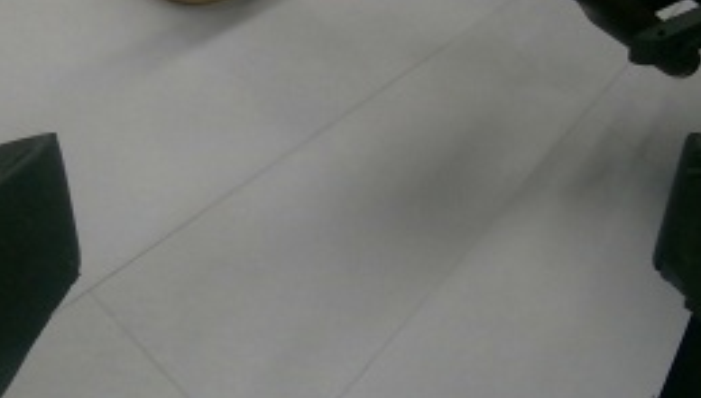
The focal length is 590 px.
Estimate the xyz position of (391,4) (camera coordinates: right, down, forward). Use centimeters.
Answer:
(2.6, -12.4, 37.7)

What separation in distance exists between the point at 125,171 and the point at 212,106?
0.056 meters

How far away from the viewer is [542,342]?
0.267 m

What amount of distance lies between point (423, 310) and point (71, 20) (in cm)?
21.5

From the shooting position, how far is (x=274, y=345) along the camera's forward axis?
0.223m

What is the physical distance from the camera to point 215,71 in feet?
0.959

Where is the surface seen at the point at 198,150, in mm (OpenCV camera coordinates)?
(-68, -22, 263)

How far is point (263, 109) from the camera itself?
0.290 meters

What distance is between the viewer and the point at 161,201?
0.790 ft

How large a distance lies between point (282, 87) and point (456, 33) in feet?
0.461

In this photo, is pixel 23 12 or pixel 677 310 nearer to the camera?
pixel 23 12

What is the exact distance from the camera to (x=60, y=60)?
26.3cm

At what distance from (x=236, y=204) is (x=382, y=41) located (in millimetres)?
154

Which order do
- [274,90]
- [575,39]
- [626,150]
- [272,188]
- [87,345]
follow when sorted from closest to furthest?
[87,345], [272,188], [274,90], [626,150], [575,39]

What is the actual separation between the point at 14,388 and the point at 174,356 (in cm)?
5.1

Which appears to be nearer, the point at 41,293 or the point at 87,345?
the point at 41,293

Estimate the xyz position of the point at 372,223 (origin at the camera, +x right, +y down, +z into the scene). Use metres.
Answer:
(0.010, 0.011, 0.273)

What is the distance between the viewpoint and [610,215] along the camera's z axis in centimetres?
33.4

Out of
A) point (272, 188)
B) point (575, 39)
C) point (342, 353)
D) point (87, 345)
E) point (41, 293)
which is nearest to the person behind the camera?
point (41, 293)

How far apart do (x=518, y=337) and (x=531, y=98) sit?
0.551ft

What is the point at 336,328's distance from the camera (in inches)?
9.29

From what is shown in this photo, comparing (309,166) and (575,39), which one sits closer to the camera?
(309,166)

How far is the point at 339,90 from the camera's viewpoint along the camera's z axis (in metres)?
0.316
